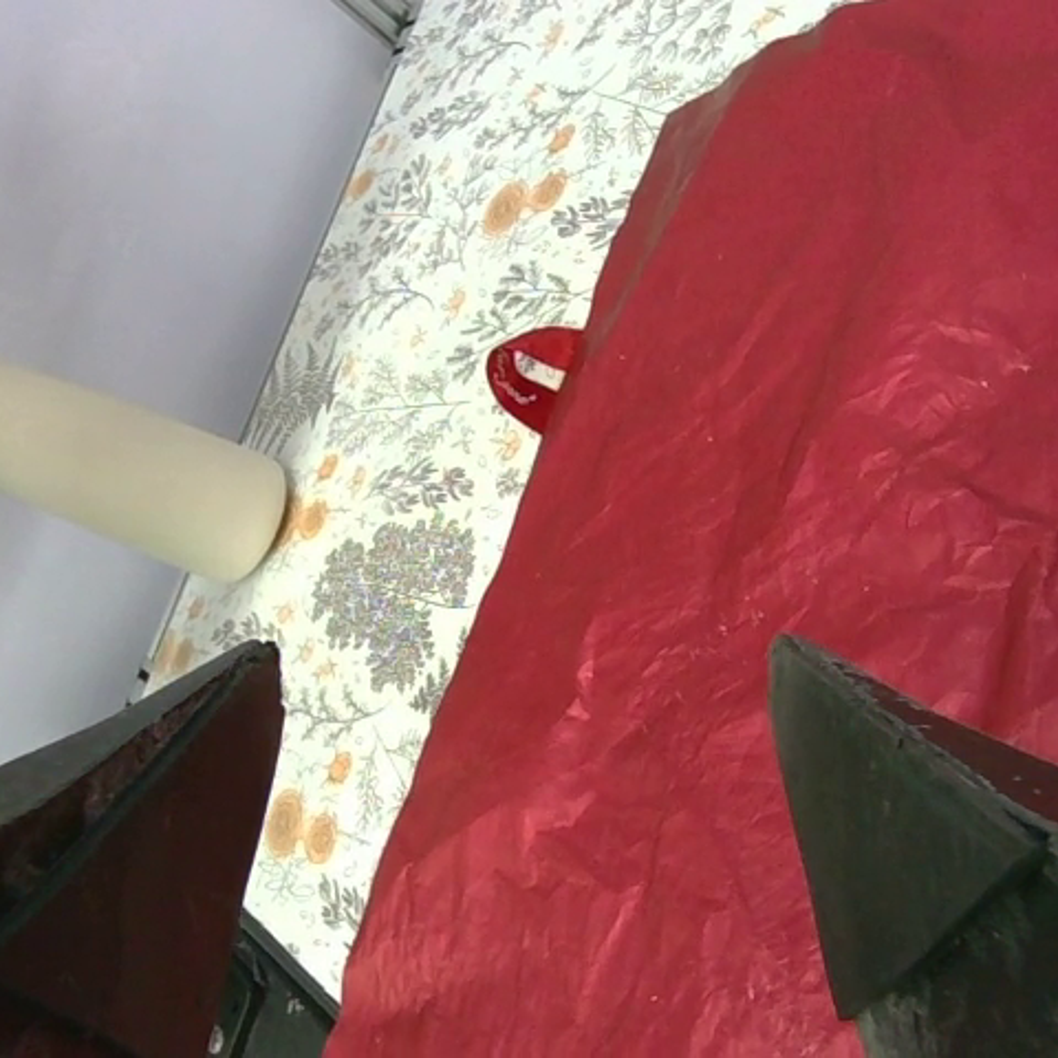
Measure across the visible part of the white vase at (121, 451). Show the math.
True size ≈ 8.6 cm
Endpoints: (90, 529), (139, 406)
Size in the image = sqrt((139 - 90)^2 + (529 - 406)^2) = 132 px
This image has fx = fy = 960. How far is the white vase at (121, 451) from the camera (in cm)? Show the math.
Depth = focal length * true size / size in the image = 960 * 8.6 / 132 = 62.5 cm
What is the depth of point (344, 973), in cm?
46.7
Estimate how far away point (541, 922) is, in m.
0.398
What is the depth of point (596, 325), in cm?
49.7
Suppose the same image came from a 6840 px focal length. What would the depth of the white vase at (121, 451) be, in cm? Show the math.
Depth = focal length * true size / size in the image = 6840 * 8.6 / 132 = 445.6 cm
